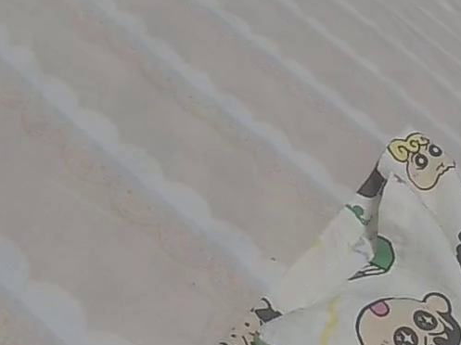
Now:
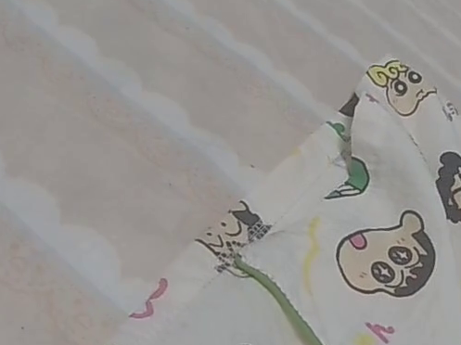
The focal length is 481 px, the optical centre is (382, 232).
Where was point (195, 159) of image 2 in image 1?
[217, 255]
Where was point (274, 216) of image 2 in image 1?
[294, 303]
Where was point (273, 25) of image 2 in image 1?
[291, 100]
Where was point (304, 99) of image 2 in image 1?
[323, 181]
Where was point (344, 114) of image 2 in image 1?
[364, 195]
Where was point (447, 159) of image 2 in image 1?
out of view
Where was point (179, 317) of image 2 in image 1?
out of view
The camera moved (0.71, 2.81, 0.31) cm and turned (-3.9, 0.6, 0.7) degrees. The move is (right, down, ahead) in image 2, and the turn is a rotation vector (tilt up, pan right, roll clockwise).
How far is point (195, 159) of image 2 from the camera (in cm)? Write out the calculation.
In image 1: (217, 255)
Lens distortion: too large to triangulate
Estimated depth: about 19.9 cm
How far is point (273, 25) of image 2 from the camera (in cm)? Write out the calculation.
In image 1: (291, 100)
Lens distortion: too large to triangulate
Estimated depth: about 28.8 cm
